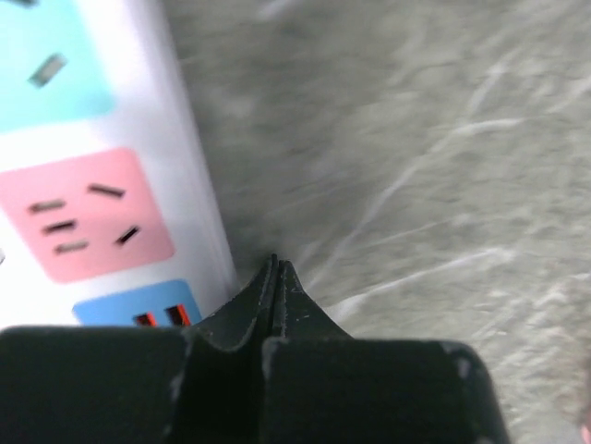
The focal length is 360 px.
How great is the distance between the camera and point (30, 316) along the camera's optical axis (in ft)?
0.44

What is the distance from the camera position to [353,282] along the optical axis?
0.17 metres

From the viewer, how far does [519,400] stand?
0.29 m

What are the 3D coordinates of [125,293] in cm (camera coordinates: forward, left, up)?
(13.8, 6.5, -2.7)

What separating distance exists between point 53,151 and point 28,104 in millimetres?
13

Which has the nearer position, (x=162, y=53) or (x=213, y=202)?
(x=162, y=53)

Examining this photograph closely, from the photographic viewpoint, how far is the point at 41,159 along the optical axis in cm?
10.5

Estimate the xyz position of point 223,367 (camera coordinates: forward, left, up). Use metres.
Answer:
(0.045, 0.009, -0.018)

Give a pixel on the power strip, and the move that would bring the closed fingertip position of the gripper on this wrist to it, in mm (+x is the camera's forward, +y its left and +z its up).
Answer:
(102, 139), offset (-43, 51, 43)

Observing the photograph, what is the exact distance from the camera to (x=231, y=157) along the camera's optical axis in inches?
4.85

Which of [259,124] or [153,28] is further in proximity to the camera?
[259,124]

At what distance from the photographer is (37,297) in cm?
12.9

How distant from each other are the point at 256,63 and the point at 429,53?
5.8cm

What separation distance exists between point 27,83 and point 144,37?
3.3cm

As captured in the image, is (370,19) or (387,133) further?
(387,133)

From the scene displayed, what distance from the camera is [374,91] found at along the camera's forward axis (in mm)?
122

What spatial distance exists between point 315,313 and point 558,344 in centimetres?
25.6

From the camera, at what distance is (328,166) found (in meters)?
0.13
